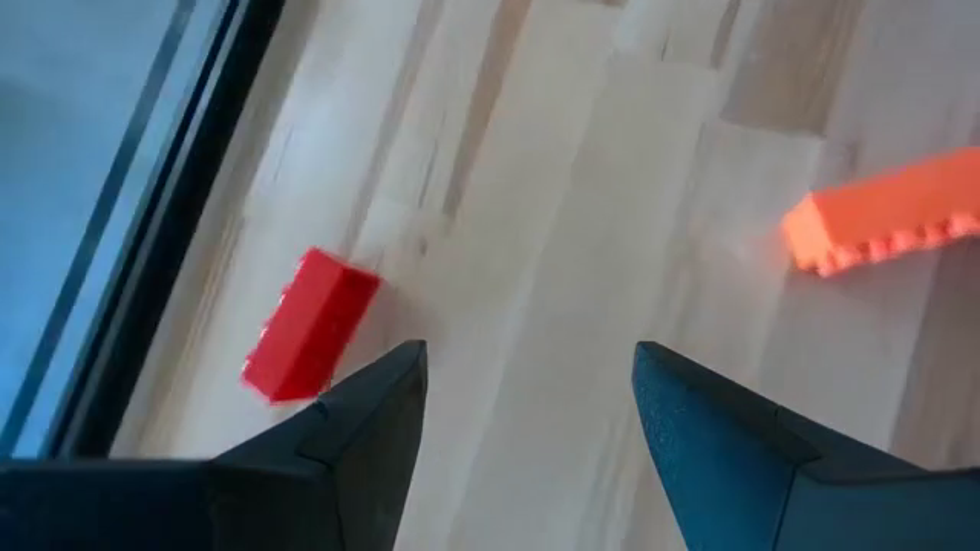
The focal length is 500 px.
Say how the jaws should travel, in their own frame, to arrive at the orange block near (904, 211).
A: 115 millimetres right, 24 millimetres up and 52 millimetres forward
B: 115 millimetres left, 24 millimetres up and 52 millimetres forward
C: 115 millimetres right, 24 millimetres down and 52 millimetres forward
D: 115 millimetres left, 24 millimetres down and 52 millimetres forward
A
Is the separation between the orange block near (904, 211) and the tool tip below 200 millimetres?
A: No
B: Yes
B
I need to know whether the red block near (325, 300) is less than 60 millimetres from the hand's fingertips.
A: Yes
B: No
B
